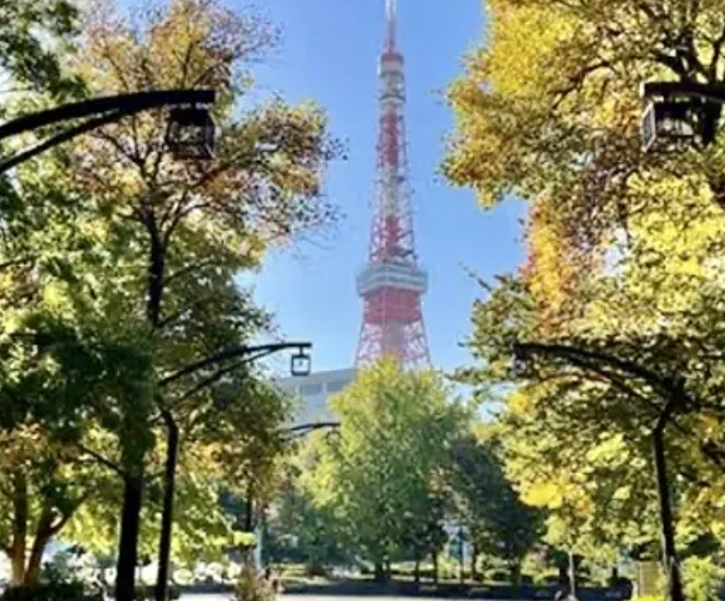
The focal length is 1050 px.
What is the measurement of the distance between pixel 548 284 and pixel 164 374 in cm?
741

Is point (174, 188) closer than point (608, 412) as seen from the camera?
No

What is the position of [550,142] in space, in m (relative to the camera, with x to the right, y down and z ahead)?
(2.74, -2.31, 15.19)

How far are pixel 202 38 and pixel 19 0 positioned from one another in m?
7.47

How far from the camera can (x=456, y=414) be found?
184 feet

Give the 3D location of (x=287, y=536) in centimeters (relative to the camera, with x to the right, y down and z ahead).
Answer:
(-483, 1534, 7011)

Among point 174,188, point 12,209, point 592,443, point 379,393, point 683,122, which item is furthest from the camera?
point 379,393

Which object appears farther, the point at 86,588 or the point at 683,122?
the point at 86,588

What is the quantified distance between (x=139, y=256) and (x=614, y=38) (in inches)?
415

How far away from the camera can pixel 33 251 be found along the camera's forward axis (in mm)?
15420

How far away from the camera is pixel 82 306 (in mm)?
16789

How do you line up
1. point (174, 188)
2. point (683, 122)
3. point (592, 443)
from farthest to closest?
point (174, 188)
point (592, 443)
point (683, 122)

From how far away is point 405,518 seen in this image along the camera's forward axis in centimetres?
5321

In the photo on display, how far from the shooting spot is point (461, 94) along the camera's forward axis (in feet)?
54.3

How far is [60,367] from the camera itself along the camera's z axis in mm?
14540

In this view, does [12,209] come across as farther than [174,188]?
No

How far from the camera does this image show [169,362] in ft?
69.2

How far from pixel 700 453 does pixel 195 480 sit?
13.8 metres

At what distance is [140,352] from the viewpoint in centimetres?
1507

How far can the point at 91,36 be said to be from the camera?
21236mm

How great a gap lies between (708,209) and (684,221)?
0.44 metres

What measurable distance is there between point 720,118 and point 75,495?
15.7 metres

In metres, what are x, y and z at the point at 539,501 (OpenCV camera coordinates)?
(3.36, 3.79, 20.00)
